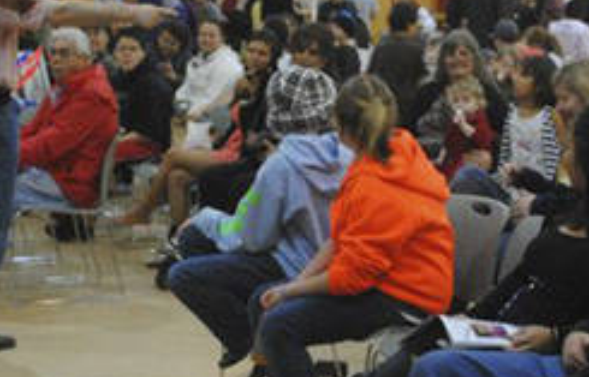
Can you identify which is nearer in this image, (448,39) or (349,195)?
(349,195)

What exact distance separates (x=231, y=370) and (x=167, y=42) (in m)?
5.60

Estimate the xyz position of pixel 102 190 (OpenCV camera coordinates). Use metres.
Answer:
(-0.96, 0.01, 7.09)

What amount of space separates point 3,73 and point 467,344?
306cm

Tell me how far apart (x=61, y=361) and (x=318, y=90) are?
68.1 inches

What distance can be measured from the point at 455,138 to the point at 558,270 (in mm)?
3431

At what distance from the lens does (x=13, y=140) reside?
5958 millimetres

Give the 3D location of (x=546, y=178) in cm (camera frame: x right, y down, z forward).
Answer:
(106, -4, 593)

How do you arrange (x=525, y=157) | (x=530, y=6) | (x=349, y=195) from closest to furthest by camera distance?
(x=349, y=195) → (x=525, y=157) → (x=530, y=6)

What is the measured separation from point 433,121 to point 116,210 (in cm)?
255

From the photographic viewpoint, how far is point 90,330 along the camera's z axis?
646 cm

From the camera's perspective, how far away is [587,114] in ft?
11.6

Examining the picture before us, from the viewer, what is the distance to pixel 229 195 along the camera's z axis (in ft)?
24.3

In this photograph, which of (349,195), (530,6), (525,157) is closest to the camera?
(349,195)

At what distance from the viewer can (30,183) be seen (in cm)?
712

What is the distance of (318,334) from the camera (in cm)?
433

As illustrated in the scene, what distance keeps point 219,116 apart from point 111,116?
1.91 metres

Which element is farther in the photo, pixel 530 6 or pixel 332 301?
pixel 530 6

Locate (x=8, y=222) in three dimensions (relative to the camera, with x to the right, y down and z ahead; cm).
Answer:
(-121, 14, 602)

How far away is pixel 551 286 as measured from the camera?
3.55 meters

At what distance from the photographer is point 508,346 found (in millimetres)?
3479

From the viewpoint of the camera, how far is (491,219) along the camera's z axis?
4611mm
